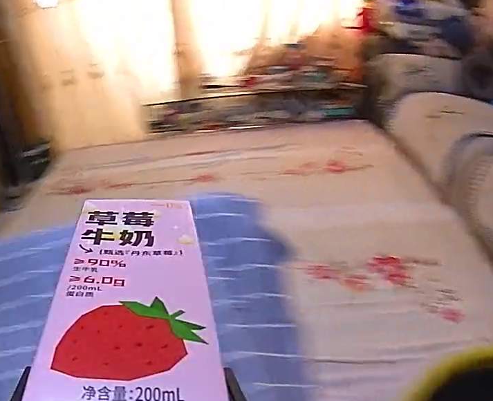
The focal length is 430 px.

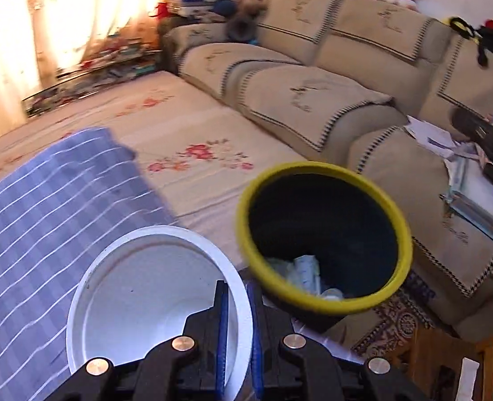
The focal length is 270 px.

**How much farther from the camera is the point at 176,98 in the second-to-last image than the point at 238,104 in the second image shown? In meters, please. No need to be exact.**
1.2 m.

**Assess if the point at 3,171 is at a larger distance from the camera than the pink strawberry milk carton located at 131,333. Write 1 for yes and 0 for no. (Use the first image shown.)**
1

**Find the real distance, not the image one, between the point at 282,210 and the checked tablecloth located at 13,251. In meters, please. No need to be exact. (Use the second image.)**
0.4 m.

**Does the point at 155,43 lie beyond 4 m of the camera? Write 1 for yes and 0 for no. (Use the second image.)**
0

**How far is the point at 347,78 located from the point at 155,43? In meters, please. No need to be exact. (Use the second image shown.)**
1.8 m.

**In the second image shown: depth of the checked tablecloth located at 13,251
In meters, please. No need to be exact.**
0.2 m.

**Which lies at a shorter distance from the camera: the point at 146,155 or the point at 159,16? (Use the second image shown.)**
The point at 146,155.

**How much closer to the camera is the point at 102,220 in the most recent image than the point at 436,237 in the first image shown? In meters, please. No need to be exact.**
1.1 m.

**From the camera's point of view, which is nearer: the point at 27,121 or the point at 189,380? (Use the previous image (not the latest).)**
The point at 189,380.

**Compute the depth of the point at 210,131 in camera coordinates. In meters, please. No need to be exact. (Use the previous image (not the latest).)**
2.4 m.

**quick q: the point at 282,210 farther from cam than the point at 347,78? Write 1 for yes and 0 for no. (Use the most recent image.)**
0

